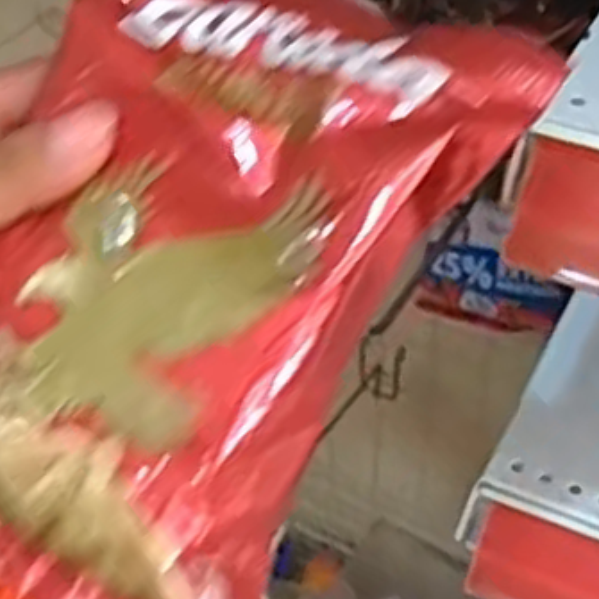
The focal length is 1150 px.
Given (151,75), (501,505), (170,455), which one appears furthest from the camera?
(501,505)

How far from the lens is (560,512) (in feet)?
1.544

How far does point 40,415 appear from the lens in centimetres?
29.6

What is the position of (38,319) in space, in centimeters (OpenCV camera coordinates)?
(-6.9, 0.5, 30.4)

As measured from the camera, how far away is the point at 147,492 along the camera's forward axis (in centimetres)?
28.1

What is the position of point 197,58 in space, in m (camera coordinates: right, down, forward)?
(-0.030, -0.070, 0.330)

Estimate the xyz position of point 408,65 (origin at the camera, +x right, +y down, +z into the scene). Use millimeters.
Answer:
(29, -62, 305)

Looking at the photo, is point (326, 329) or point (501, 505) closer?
point (326, 329)

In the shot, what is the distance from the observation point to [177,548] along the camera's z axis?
0.922ft

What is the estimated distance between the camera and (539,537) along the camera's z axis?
47.1 centimetres

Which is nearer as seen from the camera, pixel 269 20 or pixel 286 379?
pixel 286 379

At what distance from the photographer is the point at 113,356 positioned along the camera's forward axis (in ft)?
0.961

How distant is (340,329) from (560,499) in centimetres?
21.9

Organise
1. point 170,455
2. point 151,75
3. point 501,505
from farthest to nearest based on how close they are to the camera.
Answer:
point 501,505 → point 151,75 → point 170,455

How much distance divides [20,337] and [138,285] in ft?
0.117

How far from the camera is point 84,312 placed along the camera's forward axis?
0.985ft

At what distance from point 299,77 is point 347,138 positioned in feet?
0.095

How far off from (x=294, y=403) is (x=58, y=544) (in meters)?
0.070

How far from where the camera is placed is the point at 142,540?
281 millimetres

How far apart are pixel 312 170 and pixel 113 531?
0.103 m

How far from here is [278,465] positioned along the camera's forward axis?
30.1 cm

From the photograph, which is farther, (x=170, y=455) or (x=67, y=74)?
(x=67, y=74)
